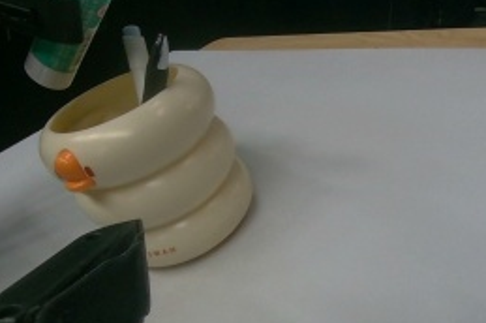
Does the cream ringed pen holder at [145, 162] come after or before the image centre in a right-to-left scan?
after
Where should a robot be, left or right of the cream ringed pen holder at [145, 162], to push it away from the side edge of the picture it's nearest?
left
